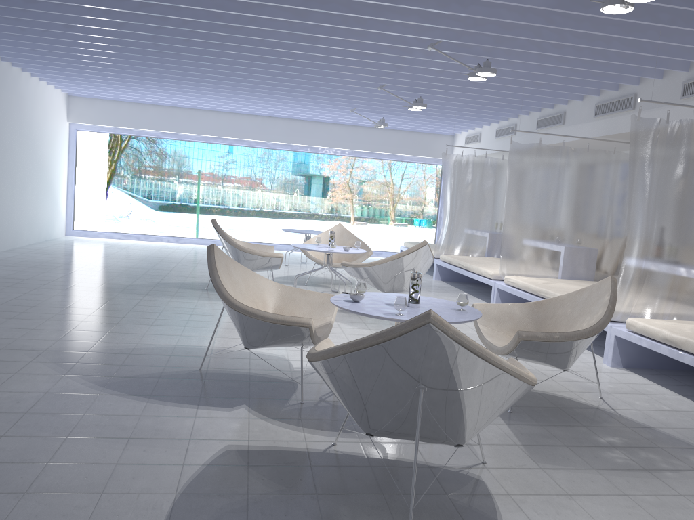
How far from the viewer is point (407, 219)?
13425mm

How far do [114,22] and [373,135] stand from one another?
634cm

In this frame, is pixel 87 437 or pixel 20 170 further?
pixel 20 170

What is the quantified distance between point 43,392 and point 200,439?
0.98 m

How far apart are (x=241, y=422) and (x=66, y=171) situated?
9.28 metres

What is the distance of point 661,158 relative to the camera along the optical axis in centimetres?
443

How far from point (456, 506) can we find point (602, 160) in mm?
5527

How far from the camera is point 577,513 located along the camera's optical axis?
87.6 inches

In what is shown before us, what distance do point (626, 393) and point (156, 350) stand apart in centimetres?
304

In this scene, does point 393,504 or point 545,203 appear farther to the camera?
point 545,203

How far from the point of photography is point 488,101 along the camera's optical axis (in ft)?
26.1

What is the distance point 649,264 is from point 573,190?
231 cm

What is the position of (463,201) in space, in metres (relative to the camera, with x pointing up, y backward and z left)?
(0.86, -8.82, -1.71)

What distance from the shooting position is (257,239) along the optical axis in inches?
510

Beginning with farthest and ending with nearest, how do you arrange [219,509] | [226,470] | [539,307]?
[539,307] > [226,470] > [219,509]

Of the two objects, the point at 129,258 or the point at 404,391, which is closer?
the point at 404,391

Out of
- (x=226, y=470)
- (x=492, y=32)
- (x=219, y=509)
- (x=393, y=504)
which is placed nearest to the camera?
(x=219, y=509)

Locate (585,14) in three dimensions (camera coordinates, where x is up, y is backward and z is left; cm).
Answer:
(166, -406, -161)

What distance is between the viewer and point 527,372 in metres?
2.31

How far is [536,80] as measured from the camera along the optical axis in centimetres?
622

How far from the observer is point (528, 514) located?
2190 millimetres

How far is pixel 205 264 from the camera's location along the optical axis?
8.46 meters

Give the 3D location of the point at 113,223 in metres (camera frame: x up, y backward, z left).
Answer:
(0.75, -12.47, 4.84)
